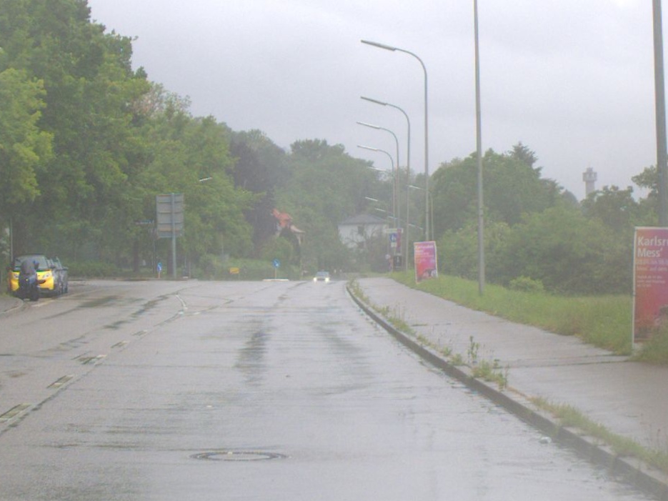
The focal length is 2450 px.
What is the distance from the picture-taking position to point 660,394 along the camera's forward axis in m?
23.8

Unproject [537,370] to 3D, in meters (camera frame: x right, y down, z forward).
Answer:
(2.39, 1.40, 28.75)

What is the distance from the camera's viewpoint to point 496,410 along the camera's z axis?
78.9 feet

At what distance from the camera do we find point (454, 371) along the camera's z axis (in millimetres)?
32019

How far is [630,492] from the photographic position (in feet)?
55.2

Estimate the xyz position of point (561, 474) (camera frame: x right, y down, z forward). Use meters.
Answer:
(1.60, 1.57, 17.29)

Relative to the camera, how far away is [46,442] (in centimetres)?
1959

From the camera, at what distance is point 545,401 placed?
23.6 metres

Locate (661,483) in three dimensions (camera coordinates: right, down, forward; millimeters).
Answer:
(2081, 1473, 15603)

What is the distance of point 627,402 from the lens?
2294cm

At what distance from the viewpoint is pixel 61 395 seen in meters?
26.2

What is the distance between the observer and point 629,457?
667 inches
